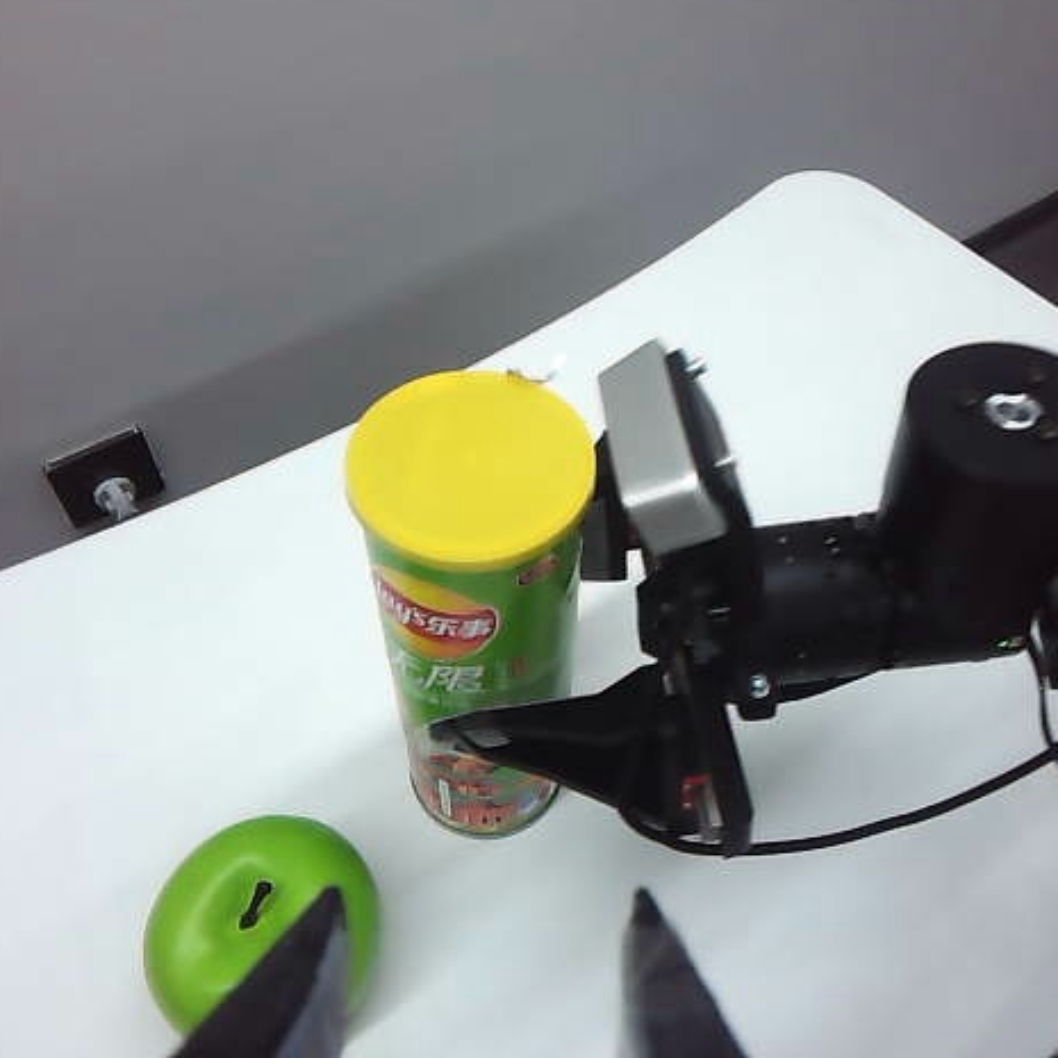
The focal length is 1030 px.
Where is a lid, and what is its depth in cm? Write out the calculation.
Location: (467, 465)
Edges: (346, 470), (592, 470)
Size in pixels = 592 - 346 = 246 px
Actual size ≈ 7.0 cm
Distance = focal length · actual size / size in pixels = 1030 · 7.0 / 246 = 29.3 cm
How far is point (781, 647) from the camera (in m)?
0.313
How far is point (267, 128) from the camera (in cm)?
80.6
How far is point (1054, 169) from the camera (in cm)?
170.0
